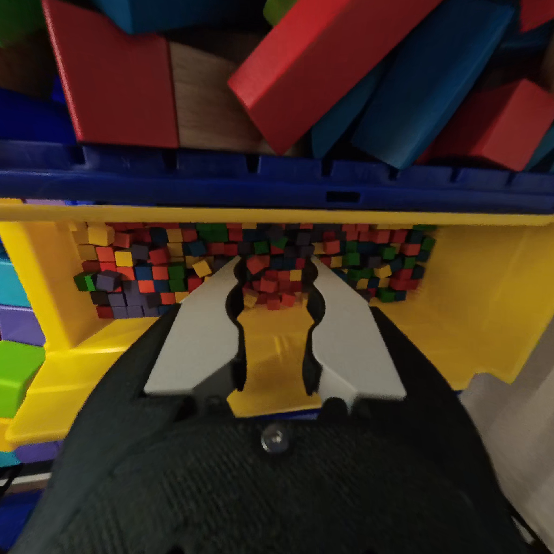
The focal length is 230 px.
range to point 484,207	11.2 centimetres
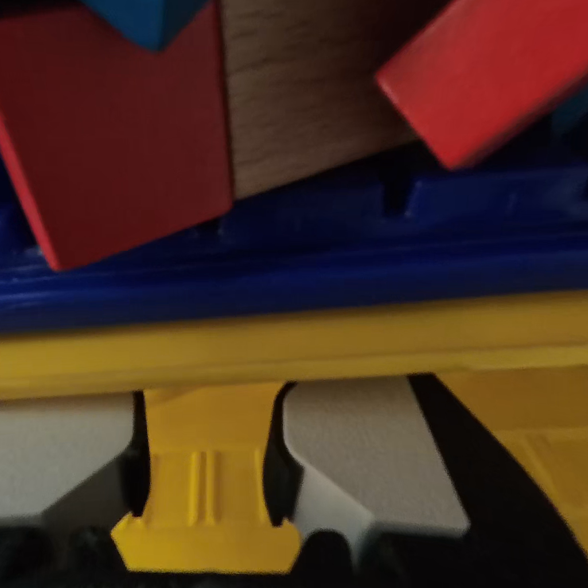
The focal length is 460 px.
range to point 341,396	8.5 centimetres
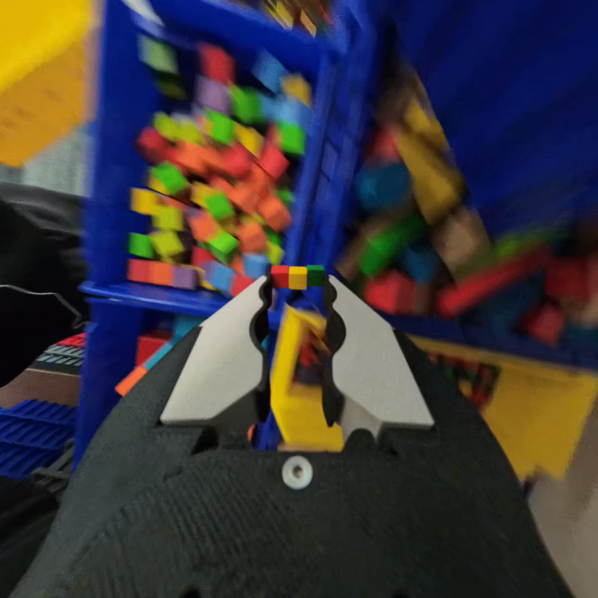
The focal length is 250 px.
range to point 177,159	30.0 centimetres
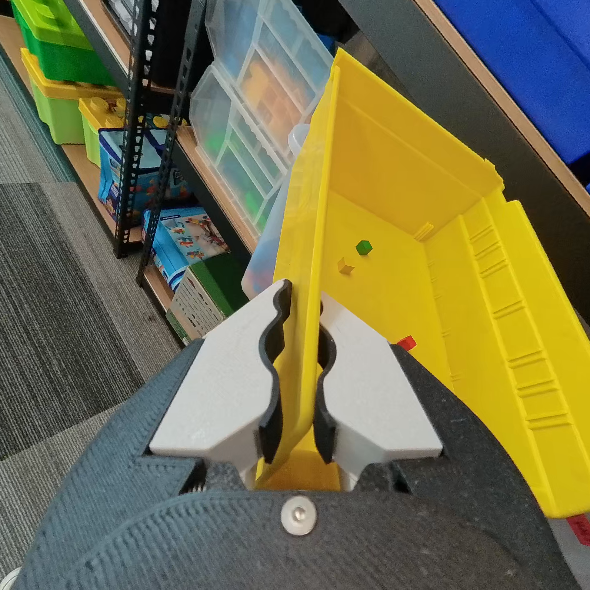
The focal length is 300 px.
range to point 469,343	26.8 centimetres
